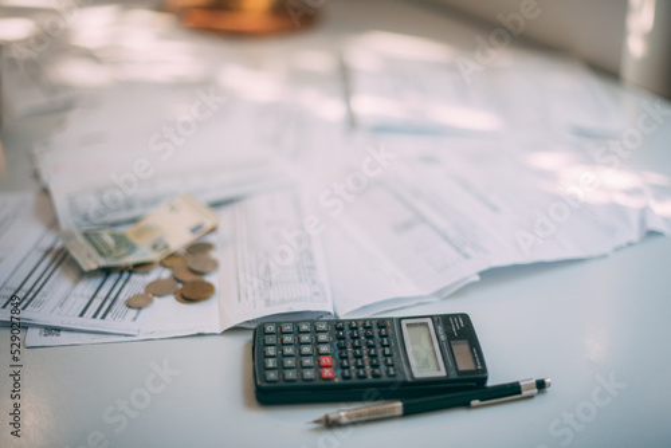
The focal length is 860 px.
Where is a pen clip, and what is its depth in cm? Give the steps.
Position in the image: (524, 395)
Edges: (471, 407), (536, 388)
Apparent size = √((536 - 471)² + (407 - 388)²) = 68 px
True size ≈ 3.9 cm
Distance from the camera = focal length · true size / apparent size = 860 · 3.9 / 68 = 49.3 cm
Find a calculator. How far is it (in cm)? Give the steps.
Position in the image: (365, 358)
Edges: (255, 364), (481, 353)
Apparent size = √((481 - 255)² + (364 - 353)²) = 226 px
True size ≈ 13.5 cm
Distance from the camera = focal length · true size / apparent size = 860 · 13.5 / 226 = 51.4 cm
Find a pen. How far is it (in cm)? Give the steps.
Position in the image: (436, 403)
Edges: (313, 421), (549, 384)
Apparent size = √((549 - 313)² + (421 - 384)²) = 239 px
True size ≈ 13.8 cm
Distance from the camera = focal length · true size / apparent size = 860 · 13.8 / 239 = 49.7 cm
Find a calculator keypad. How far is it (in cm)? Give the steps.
Position in the image: (328, 350)
Edges: (259, 353), (396, 349)
Apparent size = √((396 - 259)² + (353 - 349)²) = 137 px
True size ≈ 8.3 cm
Distance from the camera = focal length · true size / apparent size = 860 · 8.3 / 137 = 52.1 cm
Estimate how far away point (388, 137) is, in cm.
75.1
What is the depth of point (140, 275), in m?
0.587
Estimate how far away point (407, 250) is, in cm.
60.7
